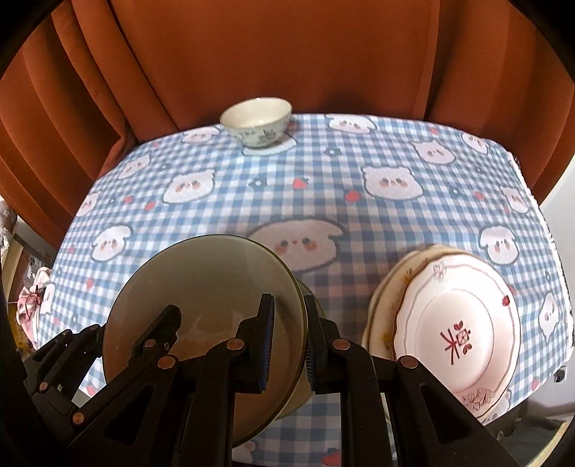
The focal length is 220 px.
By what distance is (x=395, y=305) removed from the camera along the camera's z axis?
17.5 centimetres

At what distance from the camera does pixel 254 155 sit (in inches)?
14.35

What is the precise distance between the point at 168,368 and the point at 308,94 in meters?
0.494

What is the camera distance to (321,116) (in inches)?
16.04

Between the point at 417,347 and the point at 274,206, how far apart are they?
24.5 centimetres

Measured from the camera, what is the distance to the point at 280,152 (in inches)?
14.34

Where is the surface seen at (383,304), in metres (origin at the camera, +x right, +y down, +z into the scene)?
(0.087, 0.052, 0.178)

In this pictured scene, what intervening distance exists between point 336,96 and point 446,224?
33.6 cm

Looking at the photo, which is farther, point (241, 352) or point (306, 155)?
point (306, 155)

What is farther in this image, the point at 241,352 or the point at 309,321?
the point at 309,321

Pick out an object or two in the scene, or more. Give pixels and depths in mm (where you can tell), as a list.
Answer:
- small white bowl (256,121)
- grey-beige plate (201,287): 144 mm
- table (359,172): 323 mm

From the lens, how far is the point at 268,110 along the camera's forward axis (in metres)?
0.361

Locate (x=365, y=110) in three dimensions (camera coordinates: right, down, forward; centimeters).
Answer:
(17.5, -30.0, 40.0)

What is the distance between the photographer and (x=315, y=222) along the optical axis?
0.922 ft

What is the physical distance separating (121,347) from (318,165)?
1.134 ft

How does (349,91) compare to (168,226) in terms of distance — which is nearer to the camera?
(168,226)

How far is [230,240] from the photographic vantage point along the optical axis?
133mm

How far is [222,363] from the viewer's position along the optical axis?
6.5 cm
